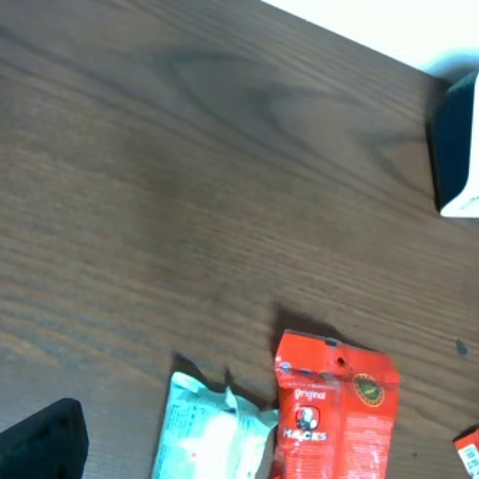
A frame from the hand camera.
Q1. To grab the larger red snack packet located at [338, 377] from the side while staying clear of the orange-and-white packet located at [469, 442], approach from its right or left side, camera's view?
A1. left

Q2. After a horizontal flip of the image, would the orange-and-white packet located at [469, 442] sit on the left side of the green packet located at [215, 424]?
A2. yes

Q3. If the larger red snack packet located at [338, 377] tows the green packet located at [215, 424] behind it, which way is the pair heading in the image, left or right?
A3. right

